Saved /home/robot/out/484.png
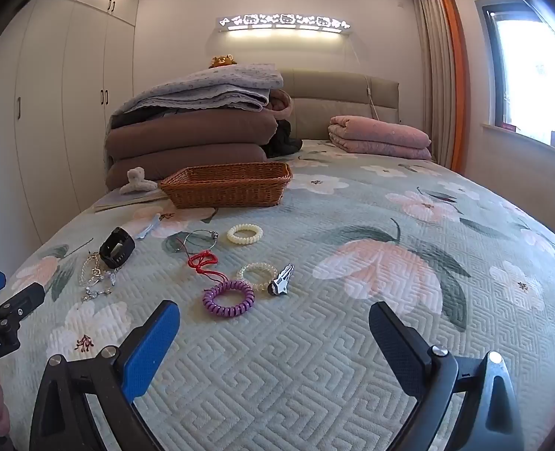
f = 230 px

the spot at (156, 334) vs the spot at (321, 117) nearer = spot at (156, 334)
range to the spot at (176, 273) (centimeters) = 27.4
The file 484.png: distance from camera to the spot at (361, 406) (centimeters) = 12.4
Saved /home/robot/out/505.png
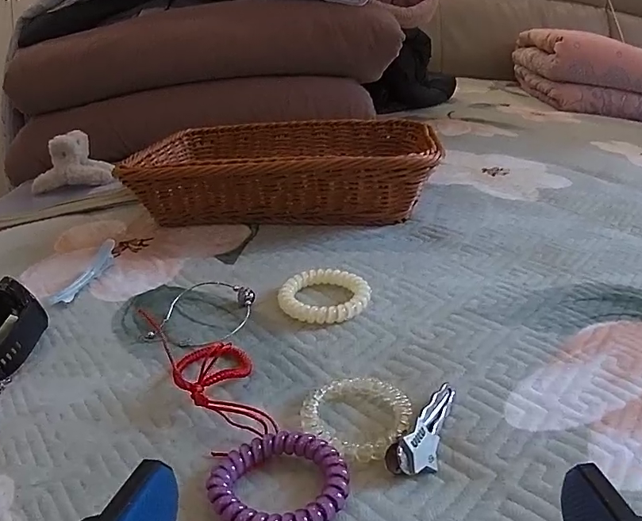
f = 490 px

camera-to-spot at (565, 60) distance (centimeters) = 105.3
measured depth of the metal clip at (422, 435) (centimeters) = 18.5
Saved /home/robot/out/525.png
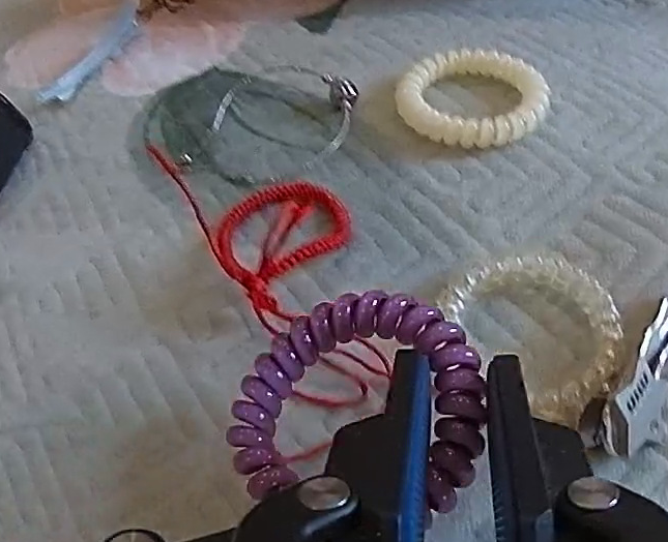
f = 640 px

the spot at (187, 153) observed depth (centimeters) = 23.5
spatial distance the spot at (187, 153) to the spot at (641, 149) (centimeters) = 16.6
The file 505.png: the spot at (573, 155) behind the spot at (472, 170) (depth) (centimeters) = 10.3
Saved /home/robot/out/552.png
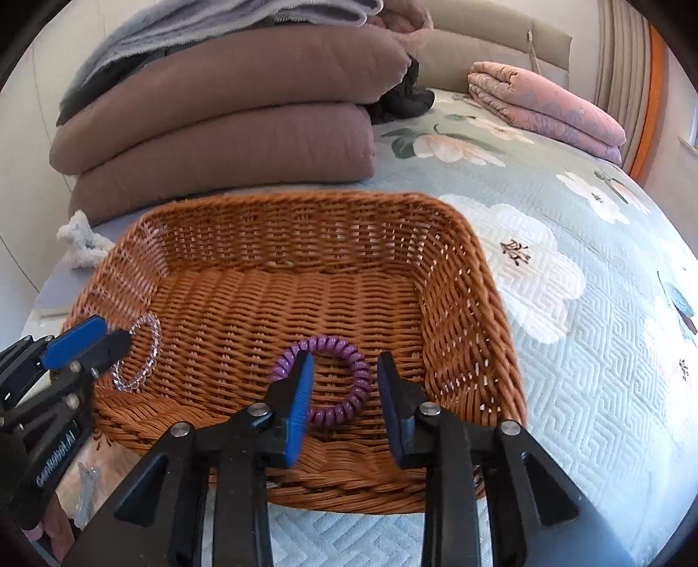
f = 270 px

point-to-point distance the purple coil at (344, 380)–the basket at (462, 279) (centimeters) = 8.8
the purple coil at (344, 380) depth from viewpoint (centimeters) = 14.8
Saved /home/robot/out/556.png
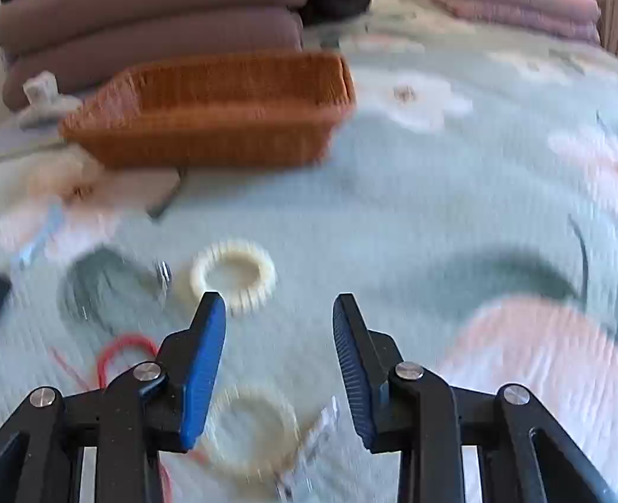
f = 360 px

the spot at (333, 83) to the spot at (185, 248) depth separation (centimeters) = 8.8
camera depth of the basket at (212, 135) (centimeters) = 27.7
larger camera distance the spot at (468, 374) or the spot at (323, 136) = spot at (323, 136)
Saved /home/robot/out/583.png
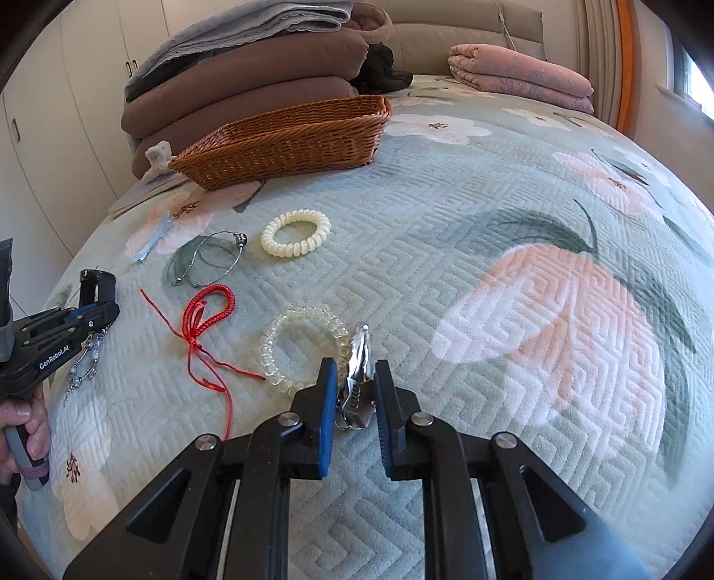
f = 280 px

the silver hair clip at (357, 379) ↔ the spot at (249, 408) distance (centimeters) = 5.9
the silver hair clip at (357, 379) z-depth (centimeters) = 12.1
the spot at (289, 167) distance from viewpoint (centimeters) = 28.8
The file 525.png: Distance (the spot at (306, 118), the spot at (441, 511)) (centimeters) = 16.2
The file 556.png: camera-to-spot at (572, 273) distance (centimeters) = 22.4
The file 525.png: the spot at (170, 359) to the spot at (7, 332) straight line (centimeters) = 6.6
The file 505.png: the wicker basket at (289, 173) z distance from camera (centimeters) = 37.9
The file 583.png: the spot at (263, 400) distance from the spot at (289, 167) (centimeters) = 26.1
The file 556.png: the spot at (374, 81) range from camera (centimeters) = 47.3
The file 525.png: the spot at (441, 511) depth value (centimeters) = 11.7
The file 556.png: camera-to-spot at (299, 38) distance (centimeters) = 50.5
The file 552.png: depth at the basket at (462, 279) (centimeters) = 14.2
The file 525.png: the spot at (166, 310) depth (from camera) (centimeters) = 18.6
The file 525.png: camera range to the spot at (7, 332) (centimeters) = 19.3
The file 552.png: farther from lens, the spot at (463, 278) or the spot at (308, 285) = spot at (308, 285)
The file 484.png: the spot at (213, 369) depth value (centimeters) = 15.8
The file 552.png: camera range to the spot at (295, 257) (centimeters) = 20.8
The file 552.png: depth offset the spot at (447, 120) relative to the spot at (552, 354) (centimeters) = 41.9
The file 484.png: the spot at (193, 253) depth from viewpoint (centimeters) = 31.4
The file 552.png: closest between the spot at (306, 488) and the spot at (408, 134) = spot at (306, 488)
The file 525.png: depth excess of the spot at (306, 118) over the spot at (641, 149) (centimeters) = 3.8
